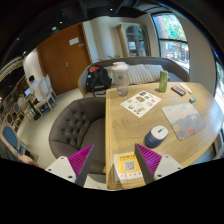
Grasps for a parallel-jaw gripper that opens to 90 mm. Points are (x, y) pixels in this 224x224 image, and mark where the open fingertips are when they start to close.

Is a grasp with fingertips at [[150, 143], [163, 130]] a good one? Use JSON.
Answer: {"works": false, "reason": "finger_hits_object"}

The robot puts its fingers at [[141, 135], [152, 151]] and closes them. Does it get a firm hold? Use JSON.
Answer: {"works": false, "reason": "slips"}

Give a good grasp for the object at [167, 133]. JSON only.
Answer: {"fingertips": [[147, 131], [162, 145]]}

